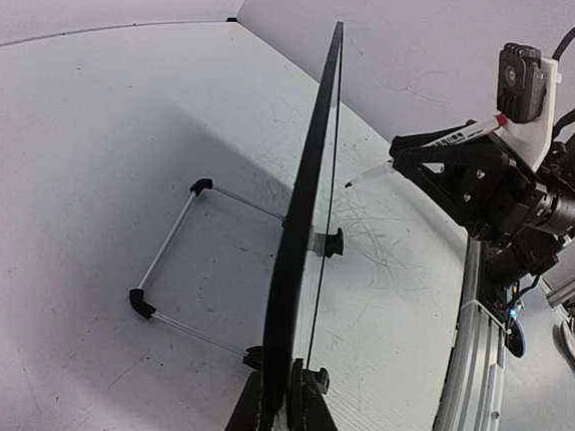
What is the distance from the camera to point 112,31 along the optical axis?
17.50 inches

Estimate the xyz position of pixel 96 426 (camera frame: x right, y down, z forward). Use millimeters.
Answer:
(-123, 138, 169)

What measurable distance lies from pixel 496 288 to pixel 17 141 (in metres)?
0.700

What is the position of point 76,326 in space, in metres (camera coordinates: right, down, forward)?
(-0.150, 0.080, 0.203)

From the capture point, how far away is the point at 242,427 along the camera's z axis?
63 mm

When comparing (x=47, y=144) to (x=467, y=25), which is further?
(x=467, y=25)

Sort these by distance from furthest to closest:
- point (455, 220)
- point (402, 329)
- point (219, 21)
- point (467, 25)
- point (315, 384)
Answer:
point (219, 21) > point (467, 25) > point (402, 329) > point (455, 220) > point (315, 384)

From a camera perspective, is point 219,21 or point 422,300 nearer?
point 422,300

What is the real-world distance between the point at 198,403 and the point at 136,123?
298 mm

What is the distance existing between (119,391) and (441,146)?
27.5 centimetres

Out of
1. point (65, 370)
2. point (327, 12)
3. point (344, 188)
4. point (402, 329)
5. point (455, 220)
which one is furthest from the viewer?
point (327, 12)

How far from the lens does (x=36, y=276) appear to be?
206 mm

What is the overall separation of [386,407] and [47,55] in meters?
0.577

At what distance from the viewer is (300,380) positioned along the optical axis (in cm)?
8.0

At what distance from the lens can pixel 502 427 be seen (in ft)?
1.090

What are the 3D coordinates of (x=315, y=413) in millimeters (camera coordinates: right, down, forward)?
(6, 45, 69)

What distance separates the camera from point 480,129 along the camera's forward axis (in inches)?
8.28

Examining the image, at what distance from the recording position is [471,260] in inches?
21.48

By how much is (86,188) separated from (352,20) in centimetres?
61.6

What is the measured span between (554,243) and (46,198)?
64.0 cm

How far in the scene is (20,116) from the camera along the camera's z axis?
271 millimetres

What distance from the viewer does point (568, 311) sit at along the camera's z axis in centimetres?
66.1

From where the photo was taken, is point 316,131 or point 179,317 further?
point 179,317
